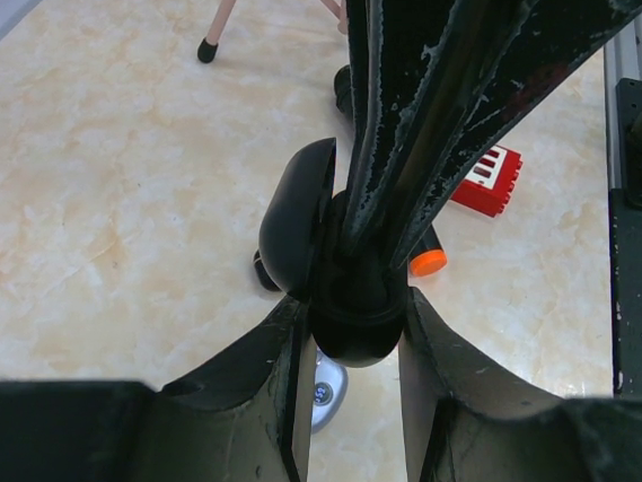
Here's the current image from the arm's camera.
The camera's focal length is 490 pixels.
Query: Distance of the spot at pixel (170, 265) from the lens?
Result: 0.439 m
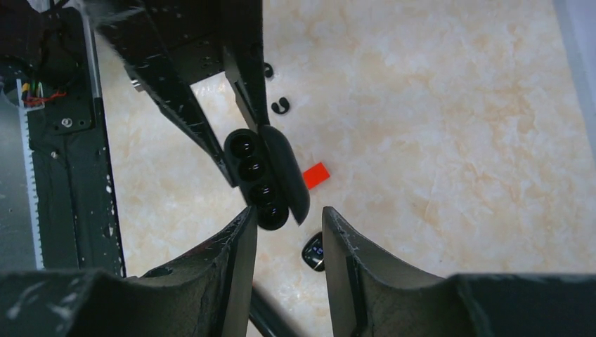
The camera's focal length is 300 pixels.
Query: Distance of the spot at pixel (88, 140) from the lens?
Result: 0.466 m
